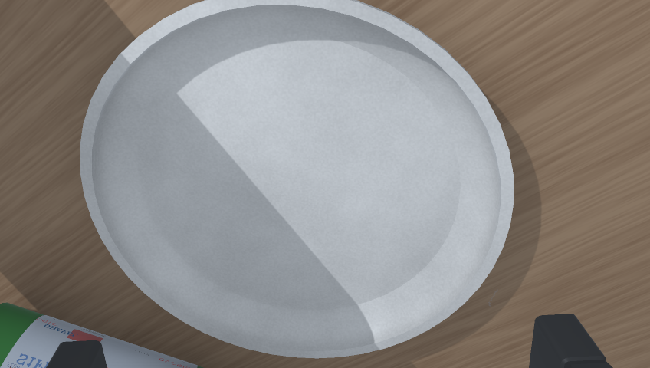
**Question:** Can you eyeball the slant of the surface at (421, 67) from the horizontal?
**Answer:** 29°.

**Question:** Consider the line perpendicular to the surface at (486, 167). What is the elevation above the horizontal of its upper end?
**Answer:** 51°.

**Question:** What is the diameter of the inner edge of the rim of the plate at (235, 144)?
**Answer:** 5.0 in.

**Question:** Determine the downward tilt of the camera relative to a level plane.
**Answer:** 57°.

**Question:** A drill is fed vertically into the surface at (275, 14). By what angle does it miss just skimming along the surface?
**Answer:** 59°.

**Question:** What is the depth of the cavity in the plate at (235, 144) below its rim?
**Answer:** 0.4 in.

